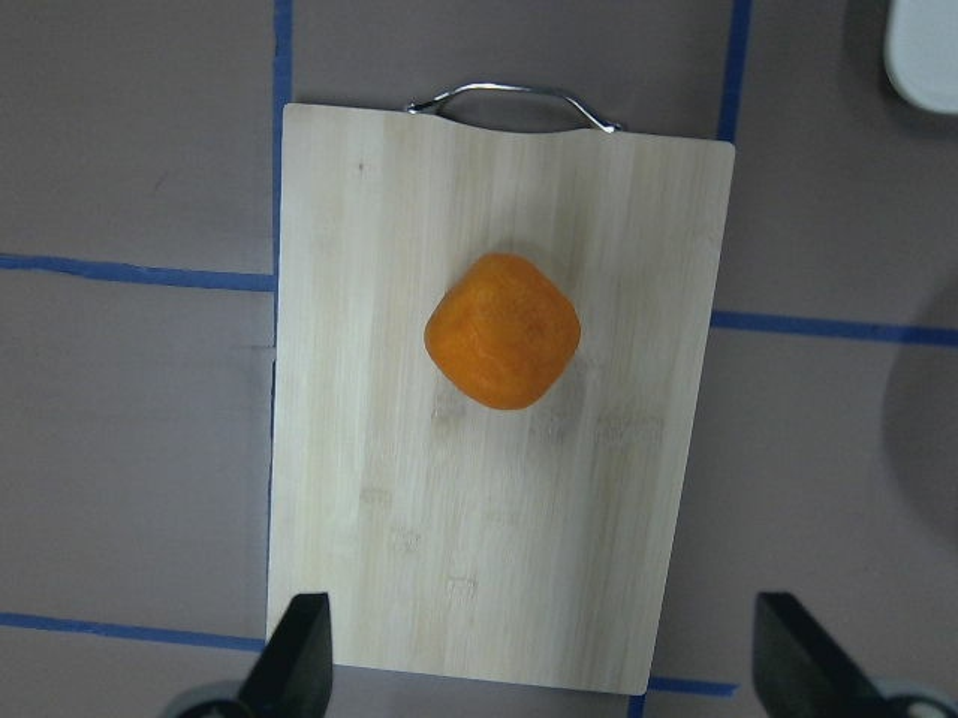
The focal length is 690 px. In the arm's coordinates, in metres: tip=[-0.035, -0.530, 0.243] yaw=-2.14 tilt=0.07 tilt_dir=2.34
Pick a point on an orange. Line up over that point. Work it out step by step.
Orange: at (503, 329)
Going straight down, the gripper lands at: (517, 412)
Offset right in the image ≈ -0.006 m
Offset up in the image ≈ 0.043 m
Image right, in the arm's axes = (cos(yaw), sin(yaw)) = (cos(-2.14), sin(-2.14)) = (-0.539, -0.842)
Image up, in the arm's axes = (-sin(yaw), cos(yaw)) = (0.842, -0.539)
Move = offset right · image right + offset up · image up = -0.006 · (-0.539, -0.842) + 0.043 · (0.842, -0.539) = (0.039, -0.018) m
New position = tip + move = (-0.035, -0.530) + (0.039, -0.018) = (0.004, -0.548) m
Length of the move = √(0.039² + (-0.018)²) = 0.043 m
Lined up to begin with (within 0.02 m)? 0.043 ≥ 0.02, so no
